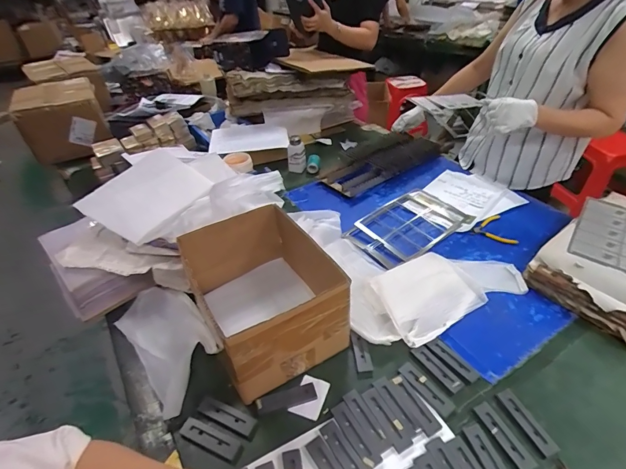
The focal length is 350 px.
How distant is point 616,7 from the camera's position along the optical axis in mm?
805

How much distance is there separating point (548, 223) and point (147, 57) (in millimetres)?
2137

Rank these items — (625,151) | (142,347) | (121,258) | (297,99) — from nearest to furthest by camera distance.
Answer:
(142,347), (121,258), (297,99), (625,151)

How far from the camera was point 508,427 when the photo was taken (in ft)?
1.934

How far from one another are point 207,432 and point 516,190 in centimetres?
110.0

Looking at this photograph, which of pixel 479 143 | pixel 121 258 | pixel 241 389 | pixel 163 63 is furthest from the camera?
pixel 163 63

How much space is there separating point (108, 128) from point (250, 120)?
55.7 centimetres

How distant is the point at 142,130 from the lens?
1.299 m

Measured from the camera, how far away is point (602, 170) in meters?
1.891

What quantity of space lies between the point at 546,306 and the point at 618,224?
315mm

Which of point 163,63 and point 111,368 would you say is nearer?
point 111,368

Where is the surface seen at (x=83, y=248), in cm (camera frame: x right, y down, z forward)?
(-54.6, 3.3, 83.9)

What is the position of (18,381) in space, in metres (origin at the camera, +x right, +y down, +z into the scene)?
(-1.313, 0.654, 1.571)

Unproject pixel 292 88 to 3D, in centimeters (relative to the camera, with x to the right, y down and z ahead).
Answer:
(-8.1, -58.6, 140.9)

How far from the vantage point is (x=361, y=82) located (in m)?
1.786

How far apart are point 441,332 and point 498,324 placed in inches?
4.97

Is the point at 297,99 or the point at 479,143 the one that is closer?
the point at 479,143

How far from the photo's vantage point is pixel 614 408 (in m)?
0.604

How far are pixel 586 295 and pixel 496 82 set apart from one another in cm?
71.5

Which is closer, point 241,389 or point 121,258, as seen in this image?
point 241,389

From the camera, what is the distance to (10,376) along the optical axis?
156.9cm

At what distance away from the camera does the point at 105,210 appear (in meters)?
0.911

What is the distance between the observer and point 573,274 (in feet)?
2.513
